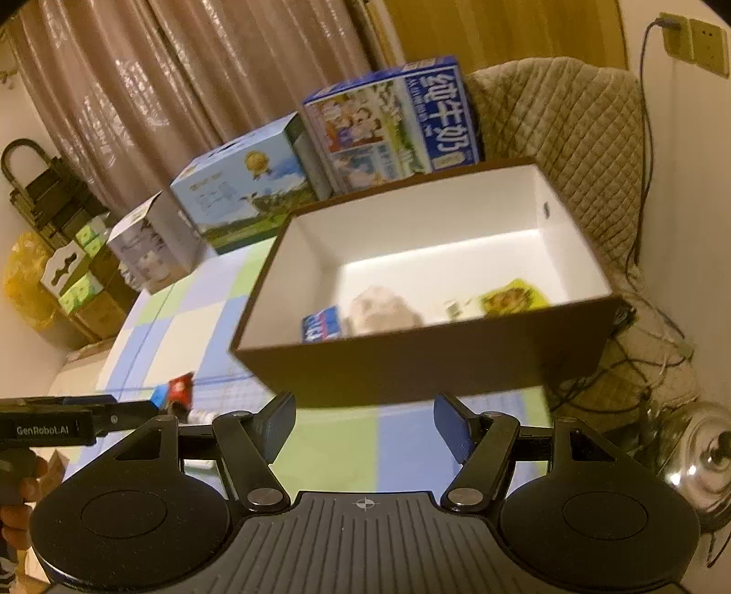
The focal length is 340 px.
(1) depth of the spot at <262, 289>
Use mm.
Solution: 374mm
(2) How far is the spot at <622, 314> from me, looking through this camera (mm)?
Solution: 599mm
(3) Which is closer to where the photo was taken from, the spot at <474, 392> or the spot at <395, 75>?
Solution: The spot at <474, 392>
